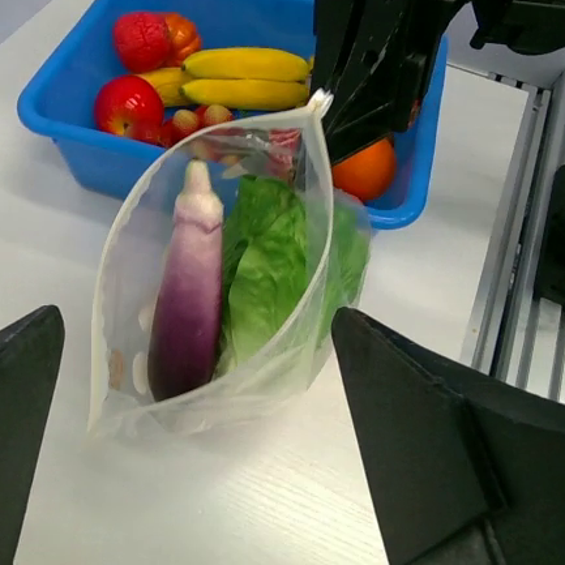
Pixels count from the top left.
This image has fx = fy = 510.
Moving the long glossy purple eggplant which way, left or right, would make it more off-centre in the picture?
Left.

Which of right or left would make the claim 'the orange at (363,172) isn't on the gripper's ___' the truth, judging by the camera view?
Left.

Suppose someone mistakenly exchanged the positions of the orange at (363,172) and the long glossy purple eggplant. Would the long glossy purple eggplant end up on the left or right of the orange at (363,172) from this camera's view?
Right.

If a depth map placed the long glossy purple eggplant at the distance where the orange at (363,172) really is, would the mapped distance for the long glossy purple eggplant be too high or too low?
Too high.

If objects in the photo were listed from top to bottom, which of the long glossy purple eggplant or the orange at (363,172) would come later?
The long glossy purple eggplant.

